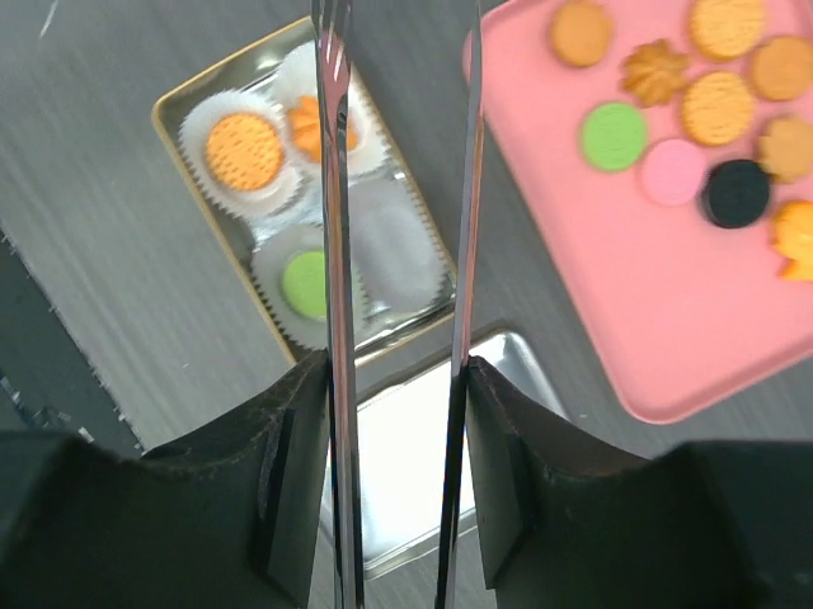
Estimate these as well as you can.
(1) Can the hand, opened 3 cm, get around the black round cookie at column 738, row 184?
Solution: no
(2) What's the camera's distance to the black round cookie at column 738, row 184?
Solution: The camera's distance to the black round cookie at column 738, row 184 comes out to 32.8 cm.
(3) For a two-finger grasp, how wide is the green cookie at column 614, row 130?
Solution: The breadth of the green cookie at column 614, row 130 is about 4.3 cm.
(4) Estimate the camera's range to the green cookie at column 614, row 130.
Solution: The green cookie at column 614, row 130 lies at roughly 32.6 cm from the camera.
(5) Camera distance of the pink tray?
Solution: Measured from the camera, the pink tray is 35.2 cm away.
